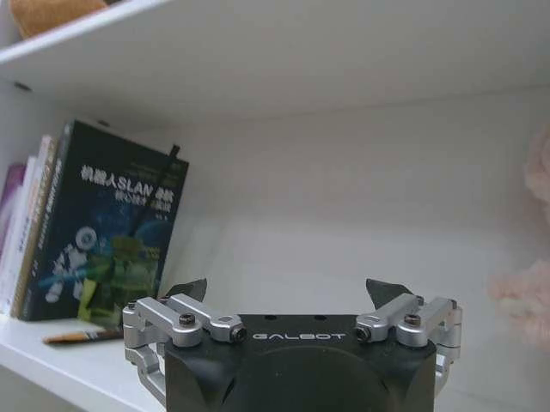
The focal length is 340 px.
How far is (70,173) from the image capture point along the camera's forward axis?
1.425 ft

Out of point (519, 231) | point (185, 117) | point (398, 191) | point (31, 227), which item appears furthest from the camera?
point (185, 117)

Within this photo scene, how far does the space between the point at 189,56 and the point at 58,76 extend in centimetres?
22.9

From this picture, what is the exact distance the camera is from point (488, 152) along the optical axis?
36.3 centimetres

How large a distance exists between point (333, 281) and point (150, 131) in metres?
0.442

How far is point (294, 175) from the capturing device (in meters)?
0.474

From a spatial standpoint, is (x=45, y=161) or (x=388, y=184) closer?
(x=388, y=184)

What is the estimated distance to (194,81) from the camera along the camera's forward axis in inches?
16.99

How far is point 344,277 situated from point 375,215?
0.277 ft

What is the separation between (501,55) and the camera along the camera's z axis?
311 millimetres

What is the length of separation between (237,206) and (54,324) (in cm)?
27.7

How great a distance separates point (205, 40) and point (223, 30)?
0.091ft

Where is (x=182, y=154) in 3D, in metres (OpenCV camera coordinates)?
(-0.156, -0.094, 0.591)

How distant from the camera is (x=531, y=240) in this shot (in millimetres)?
330

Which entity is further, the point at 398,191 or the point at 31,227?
the point at 31,227

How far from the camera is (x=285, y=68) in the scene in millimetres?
377

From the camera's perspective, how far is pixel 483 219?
353 millimetres

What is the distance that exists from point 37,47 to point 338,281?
0.464 metres

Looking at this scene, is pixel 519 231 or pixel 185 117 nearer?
pixel 519 231

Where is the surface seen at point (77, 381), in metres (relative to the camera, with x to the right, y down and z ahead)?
(-0.149, 0.134, 0.256)

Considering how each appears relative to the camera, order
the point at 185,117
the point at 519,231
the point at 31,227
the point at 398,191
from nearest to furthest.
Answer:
the point at 519,231
the point at 398,191
the point at 31,227
the point at 185,117

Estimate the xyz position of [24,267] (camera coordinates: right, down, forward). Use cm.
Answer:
(-31.3, 7.6, 42.3)

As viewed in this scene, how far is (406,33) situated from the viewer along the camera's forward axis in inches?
11.81
